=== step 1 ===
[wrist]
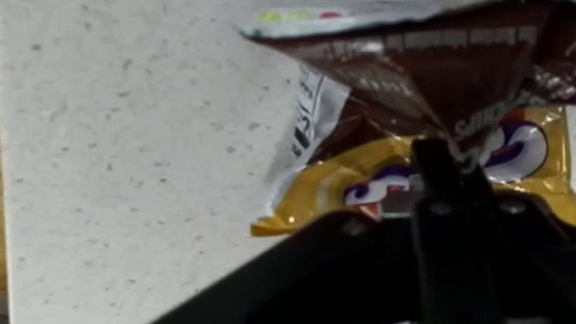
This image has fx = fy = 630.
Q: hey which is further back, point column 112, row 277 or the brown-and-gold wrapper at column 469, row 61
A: point column 112, row 277
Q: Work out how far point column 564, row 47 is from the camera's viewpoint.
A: roughly 13.4 cm
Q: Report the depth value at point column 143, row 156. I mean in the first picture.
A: roughly 20.2 cm
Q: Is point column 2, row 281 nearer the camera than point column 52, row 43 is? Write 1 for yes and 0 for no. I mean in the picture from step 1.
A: 0
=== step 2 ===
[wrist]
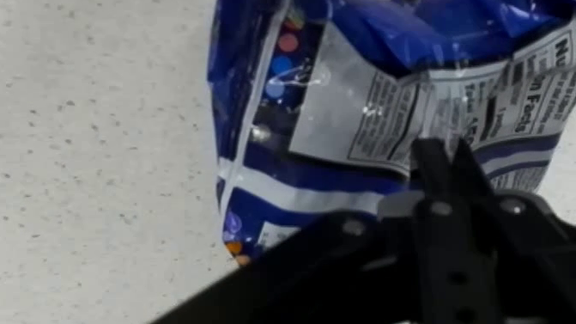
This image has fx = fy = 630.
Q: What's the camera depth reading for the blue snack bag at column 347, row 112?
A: roughly 16.4 cm
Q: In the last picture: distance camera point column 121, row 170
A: roughly 28.1 cm
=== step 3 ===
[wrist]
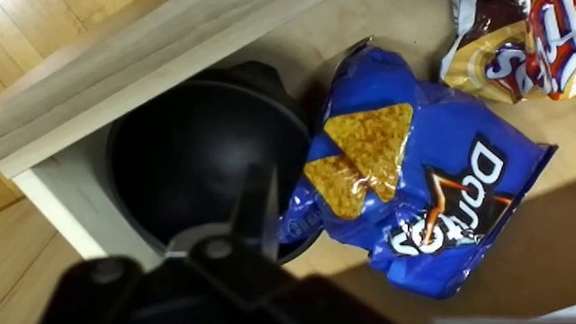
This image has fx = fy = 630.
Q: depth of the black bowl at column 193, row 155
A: roughly 35.7 cm
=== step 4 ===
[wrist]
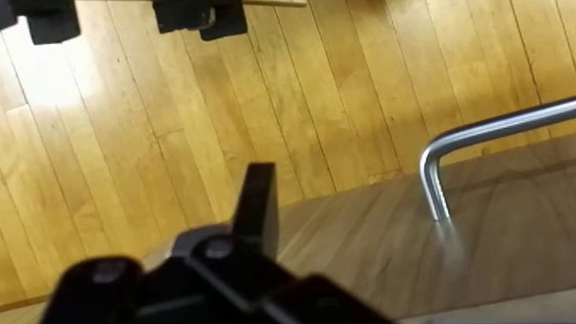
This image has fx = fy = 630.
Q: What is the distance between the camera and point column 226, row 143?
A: roughly 105.1 cm
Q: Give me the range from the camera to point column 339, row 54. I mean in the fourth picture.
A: roughly 95.6 cm
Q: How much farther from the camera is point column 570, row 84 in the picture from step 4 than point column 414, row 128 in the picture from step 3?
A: 58.5 cm
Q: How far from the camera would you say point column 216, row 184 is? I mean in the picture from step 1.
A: roughly 21.3 cm
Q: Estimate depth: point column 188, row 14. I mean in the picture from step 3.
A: roughly 24.1 cm
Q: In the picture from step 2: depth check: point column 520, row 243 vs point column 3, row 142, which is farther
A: point column 3, row 142
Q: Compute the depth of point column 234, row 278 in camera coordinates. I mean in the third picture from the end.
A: roughly 10.9 cm
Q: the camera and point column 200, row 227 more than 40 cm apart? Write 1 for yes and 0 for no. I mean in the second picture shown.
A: 0
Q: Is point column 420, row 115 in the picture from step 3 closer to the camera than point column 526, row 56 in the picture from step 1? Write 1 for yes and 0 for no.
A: 0
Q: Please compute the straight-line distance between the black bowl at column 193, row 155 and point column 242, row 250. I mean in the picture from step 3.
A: roughly 24.4 cm
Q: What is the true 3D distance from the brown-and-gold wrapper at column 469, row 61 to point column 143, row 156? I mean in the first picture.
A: roughly 11.1 cm
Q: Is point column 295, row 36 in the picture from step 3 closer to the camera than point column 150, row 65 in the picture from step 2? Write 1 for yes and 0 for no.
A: 0
